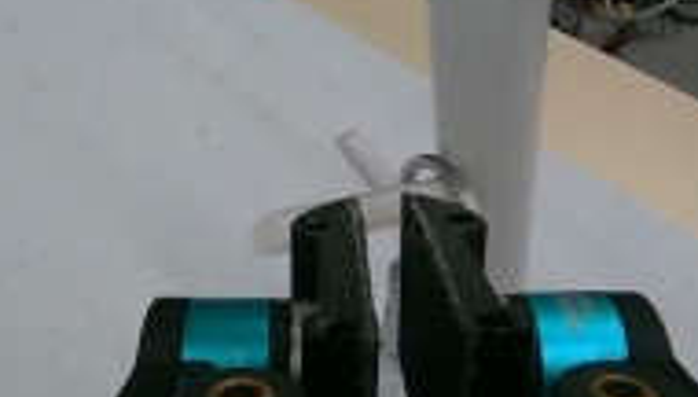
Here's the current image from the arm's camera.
Prompt: From the camera, how far is the surface at (189, 321) (centimeters)? Answer in a sentence.
Response: By my estimate, the surface at (189, 321) is 8.5 centimetres from the camera.

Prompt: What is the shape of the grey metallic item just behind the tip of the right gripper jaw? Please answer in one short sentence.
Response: It is curved into an arch, like a hook.

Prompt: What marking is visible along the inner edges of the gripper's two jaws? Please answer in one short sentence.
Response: The inner edges bear thin, pale, worn-looking lines.

Prompt: What distance is the spot seen at (483, 34) from the camera at (centimeters)? Answer in a sentence.
Response: In camera coordinates, the spot seen at (483, 34) has a depth of 13.1 centimetres.

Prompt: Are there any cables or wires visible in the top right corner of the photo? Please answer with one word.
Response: Yes

Prompt: What distance is the surface at (200, 86) from the camera at (centimeters)? Tell me briefly.
Response: The depth of the surface at (200, 86) is 39.3 centimetres.

